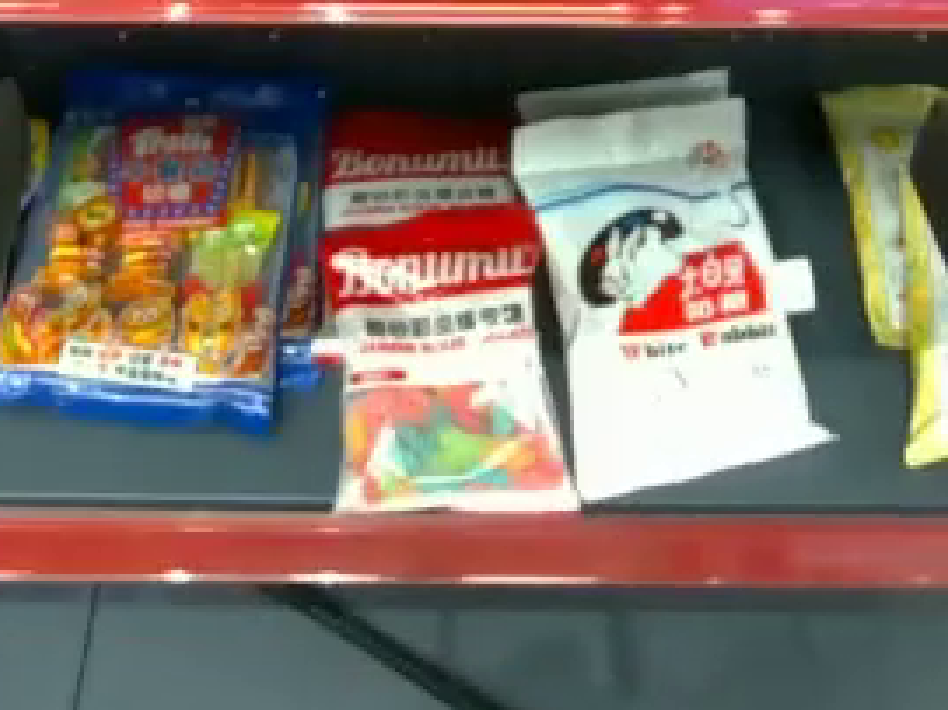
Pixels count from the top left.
Give me the width of the snack bags located at (432,295), please. Answer: 10.4 centimeters
Next: overall length of the snack bags located at (432,295). Answer: 16.5 centimeters
